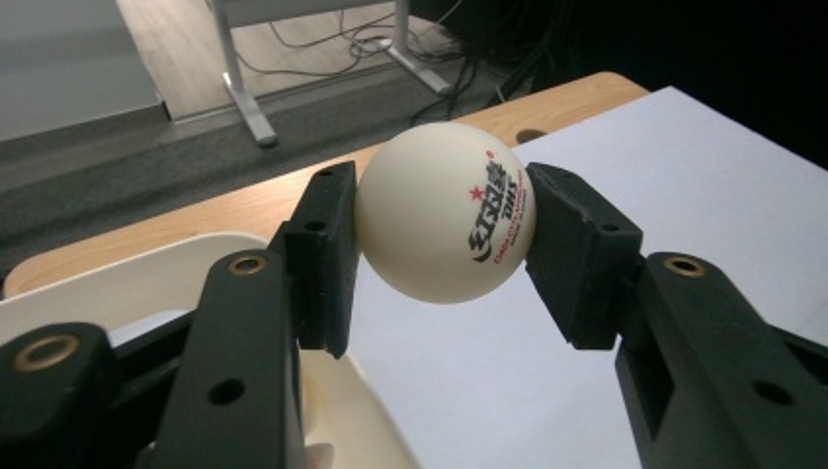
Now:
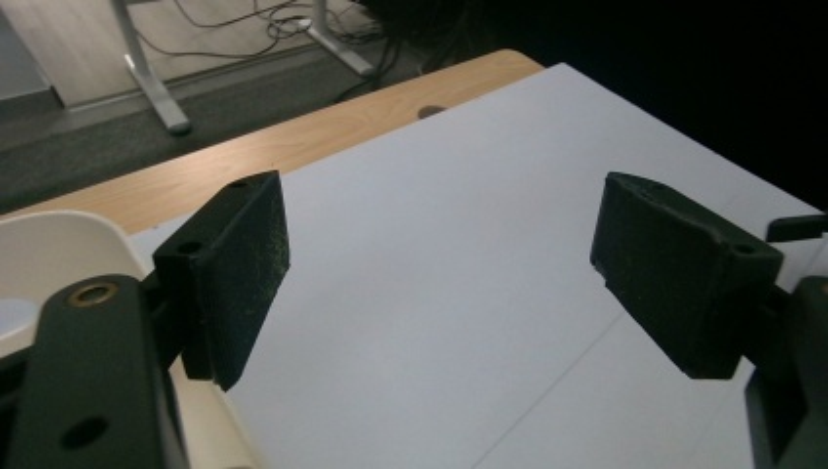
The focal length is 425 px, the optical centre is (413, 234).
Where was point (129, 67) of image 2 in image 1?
[227, 84]
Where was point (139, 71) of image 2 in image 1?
[235, 88]
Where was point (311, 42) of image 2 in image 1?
[391, 61]
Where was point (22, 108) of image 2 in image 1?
[138, 120]
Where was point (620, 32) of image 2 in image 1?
[722, 51]
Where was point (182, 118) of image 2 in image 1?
[270, 131]
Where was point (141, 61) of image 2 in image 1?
[237, 79]
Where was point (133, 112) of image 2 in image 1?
[228, 125]
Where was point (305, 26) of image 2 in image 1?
[386, 46]
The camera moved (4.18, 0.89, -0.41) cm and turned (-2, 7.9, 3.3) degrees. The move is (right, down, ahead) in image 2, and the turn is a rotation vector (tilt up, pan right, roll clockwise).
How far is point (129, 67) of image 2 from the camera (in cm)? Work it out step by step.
In image 1: (227, 84)
Lens distortion: small
With the camera's turn undone = (227, 84) rotated by (2, -7.9, -3.3) degrees = (139, 69)
Parallax in x = 139 - 129 = 10 px
Pixels from centre = 139 - 413 = -274 px
Depth = (focal length * move right - pixels from centre * move ahead) / parallax = (425 * 4.18 - (-274) * (-0.41)) / 10 = (1776.5 - 112.34) / 10 = 1664.16 / 10 = 166.4 cm
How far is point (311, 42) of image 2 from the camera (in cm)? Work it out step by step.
In image 1: (391, 61)
Lens distortion: small
With the camera's turn undone = (391, 61) rotated by (2, -7.9, -3.3) degrees = (320, 43)
Parallax in x = 320 - 311 = 9 px, too small to triangulate
Depth by eye ≈ 201.4 cm
